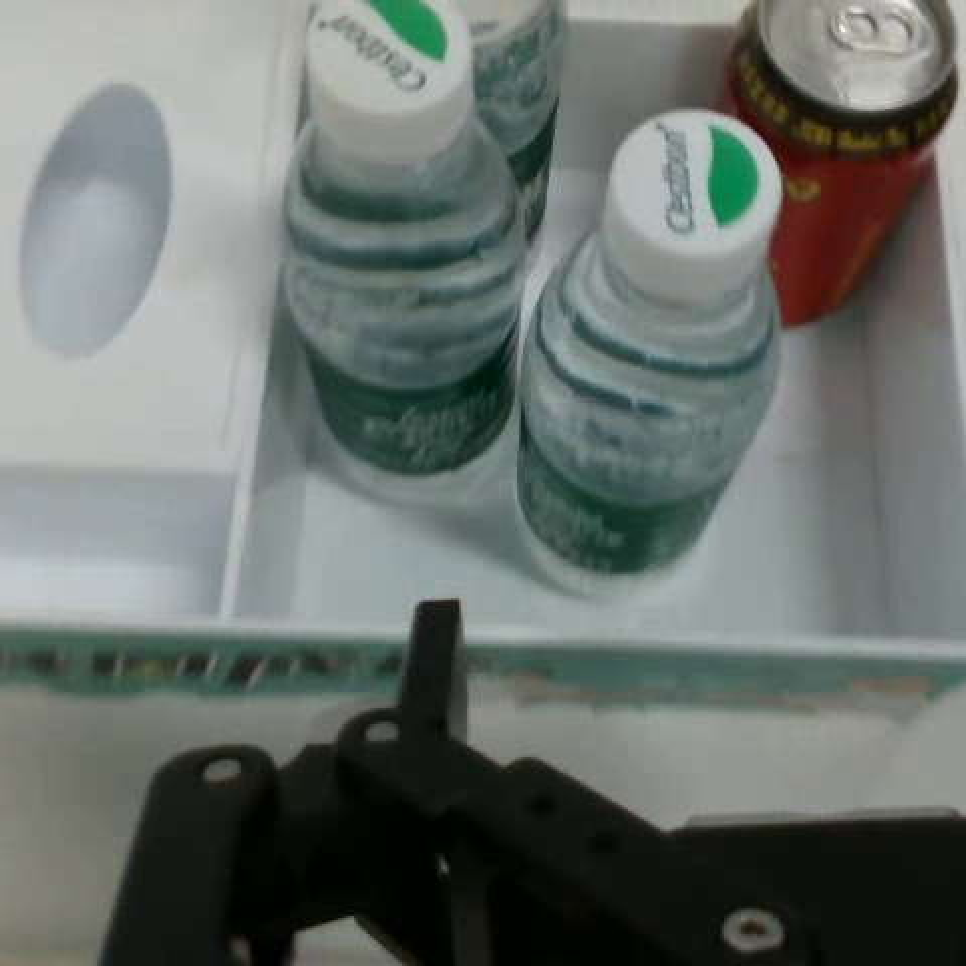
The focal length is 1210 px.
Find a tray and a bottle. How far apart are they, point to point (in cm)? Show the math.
Tray: pixel (95, 538), depth ≈ 35.5 cm
Bottle: pixel (649, 363), depth ≈ 25.1 cm
Gap across the image ≈ 15.6 cm
Depth gap = 35.5 - 25.1 = 10.4 cm
Total distance = √(gap across the image² + depth gap²) = √(15.6² + 10.4²) = 18.7 cm
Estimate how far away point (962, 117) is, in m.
0.466
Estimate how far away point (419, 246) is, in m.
0.269
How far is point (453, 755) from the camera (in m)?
0.129
